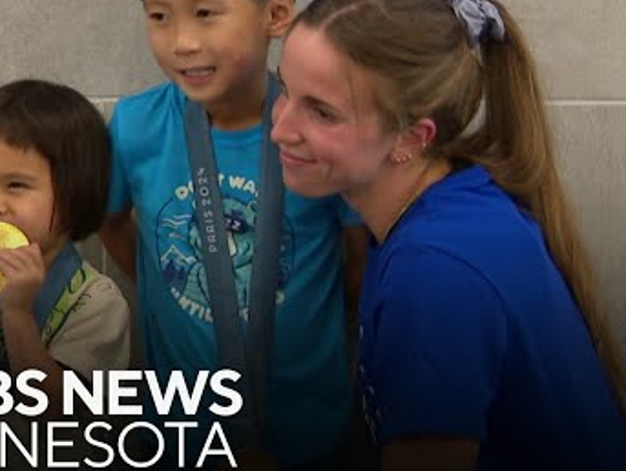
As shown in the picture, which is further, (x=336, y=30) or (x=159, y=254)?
(x=159, y=254)

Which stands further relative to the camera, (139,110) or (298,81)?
(139,110)

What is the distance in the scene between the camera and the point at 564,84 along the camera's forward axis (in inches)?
69.9

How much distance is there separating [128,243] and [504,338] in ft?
1.75

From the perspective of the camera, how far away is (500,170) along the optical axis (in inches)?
56.6

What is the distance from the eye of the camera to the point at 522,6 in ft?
5.76

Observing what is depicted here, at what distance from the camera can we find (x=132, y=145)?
162 cm

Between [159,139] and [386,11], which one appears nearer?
[386,11]

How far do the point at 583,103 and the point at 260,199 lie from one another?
430mm

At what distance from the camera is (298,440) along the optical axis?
165 cm

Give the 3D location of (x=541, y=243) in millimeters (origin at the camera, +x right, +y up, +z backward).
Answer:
(200, -7, -1380)

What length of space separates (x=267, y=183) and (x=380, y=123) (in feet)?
0.75

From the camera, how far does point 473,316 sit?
1.29 metres

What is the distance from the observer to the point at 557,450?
1.39 metres

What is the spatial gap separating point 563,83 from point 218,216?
1.49ft

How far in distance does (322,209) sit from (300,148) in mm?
192

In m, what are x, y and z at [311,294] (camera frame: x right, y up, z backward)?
(0.00, -0.06, -1.61)

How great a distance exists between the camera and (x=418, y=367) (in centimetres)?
127

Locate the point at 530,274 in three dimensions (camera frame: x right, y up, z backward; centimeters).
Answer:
(19, -3, -134)

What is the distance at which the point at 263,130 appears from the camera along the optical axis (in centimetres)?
157

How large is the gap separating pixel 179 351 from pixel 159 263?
0.31 feet
